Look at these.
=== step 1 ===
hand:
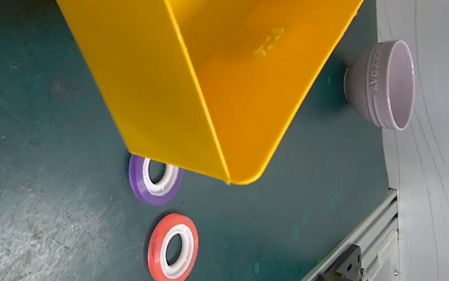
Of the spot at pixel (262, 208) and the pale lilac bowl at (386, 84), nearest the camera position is the spot at pixel (262, 208).
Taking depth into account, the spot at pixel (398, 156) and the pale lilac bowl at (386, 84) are 28.8 cm apart.
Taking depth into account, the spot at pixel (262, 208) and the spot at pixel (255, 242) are 3.4 cm apart.
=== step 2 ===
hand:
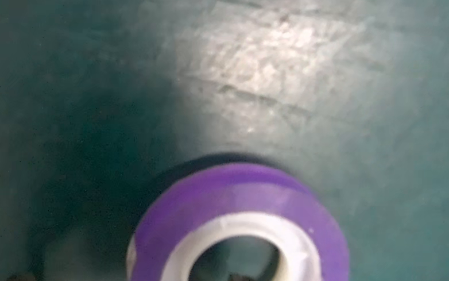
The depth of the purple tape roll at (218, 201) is 9.3 cm.
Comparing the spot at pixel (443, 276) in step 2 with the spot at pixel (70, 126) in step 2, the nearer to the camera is the spot at pixel (70, 126) in step 2.
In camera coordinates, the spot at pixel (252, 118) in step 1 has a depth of 18.5 cm.
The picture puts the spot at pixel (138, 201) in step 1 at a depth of 28.9 cm.
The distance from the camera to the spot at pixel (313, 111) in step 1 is 52.0 cm.
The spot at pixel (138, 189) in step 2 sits 9.2 cm from the camera.
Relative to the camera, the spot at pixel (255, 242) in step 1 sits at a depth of 42.8 cm.
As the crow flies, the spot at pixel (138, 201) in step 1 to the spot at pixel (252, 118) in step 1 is 13.9 cm.
